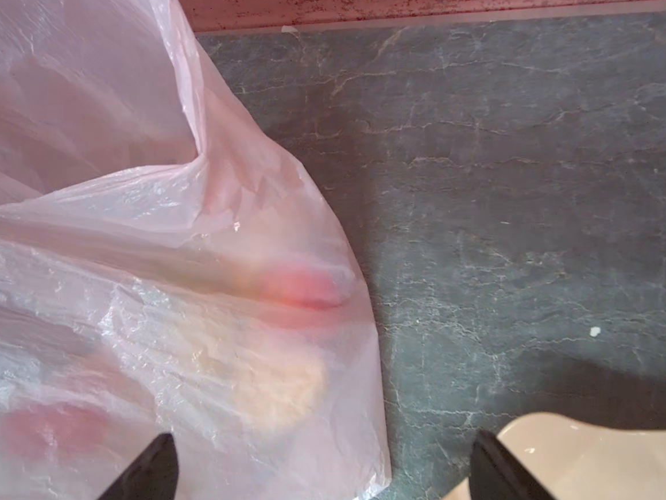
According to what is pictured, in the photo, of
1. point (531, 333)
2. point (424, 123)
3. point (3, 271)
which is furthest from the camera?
point (424, 123)

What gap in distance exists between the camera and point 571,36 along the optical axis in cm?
37.0

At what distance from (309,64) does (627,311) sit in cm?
40.0

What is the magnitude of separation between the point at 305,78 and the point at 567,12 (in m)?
0.28

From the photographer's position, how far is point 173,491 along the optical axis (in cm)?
9.2

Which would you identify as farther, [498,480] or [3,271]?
[3,271]

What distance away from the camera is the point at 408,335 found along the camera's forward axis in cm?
32.9

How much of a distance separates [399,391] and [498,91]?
27.7 cm

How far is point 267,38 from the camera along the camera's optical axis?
1.716 feet

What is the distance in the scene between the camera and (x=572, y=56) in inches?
14.29

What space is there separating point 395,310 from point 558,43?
284 millimetres

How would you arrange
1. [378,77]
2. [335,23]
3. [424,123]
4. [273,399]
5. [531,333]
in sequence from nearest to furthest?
[273,399] < [531,333] < [424,123] < [378,77] < [335,23]

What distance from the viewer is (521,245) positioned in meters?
0.32

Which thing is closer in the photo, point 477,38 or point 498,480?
point 498,480

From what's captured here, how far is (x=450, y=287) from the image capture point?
1.084 ft

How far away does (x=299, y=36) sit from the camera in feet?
1.64

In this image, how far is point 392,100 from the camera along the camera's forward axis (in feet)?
1.36

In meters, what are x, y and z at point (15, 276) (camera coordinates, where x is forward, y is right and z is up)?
(0.178, -0.151, -0.012)

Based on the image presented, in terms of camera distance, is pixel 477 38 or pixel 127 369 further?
pixel 477 38

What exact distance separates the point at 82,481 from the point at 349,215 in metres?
0.28

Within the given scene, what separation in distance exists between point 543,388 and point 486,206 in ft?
0.46

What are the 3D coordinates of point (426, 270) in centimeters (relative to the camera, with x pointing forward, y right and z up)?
(34.2, 8.0, -1.6)

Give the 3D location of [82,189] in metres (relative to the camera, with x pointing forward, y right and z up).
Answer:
(0.178, -0.119, 0.027)
